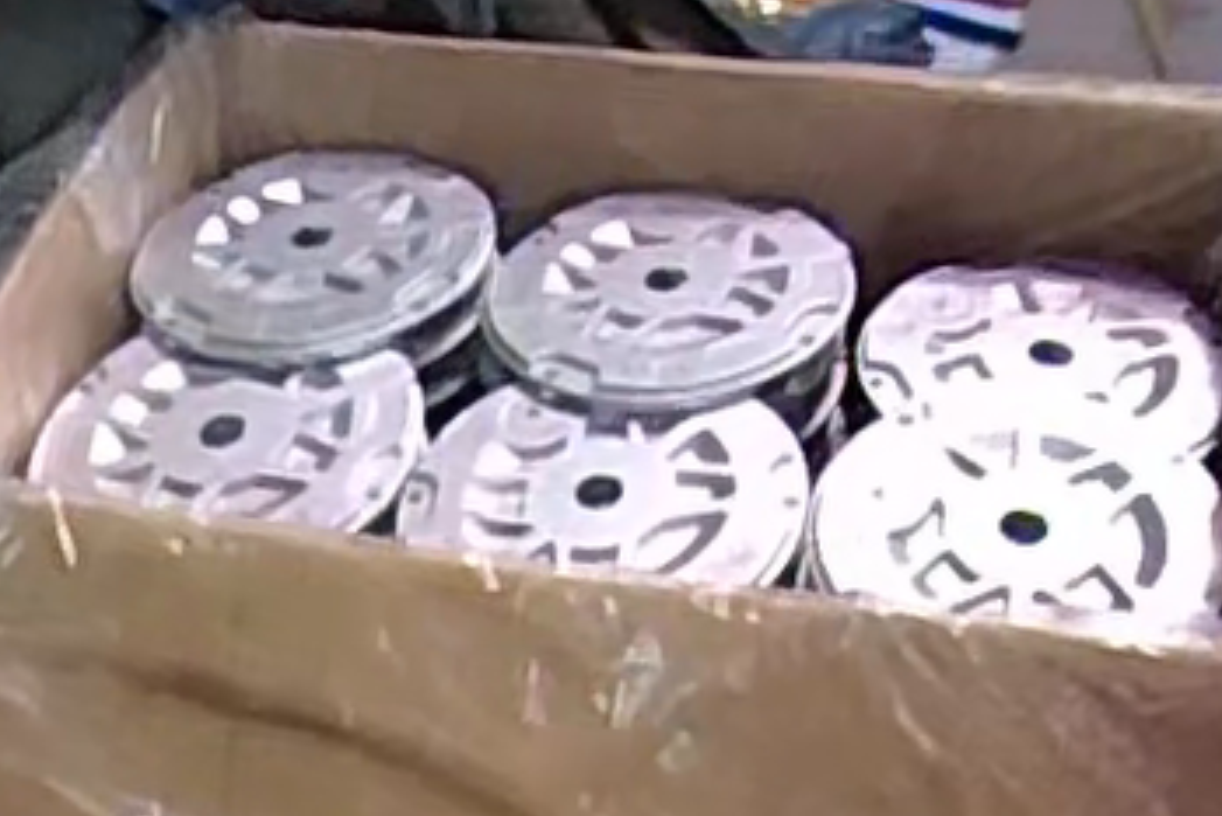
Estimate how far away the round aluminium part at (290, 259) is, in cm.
81.7
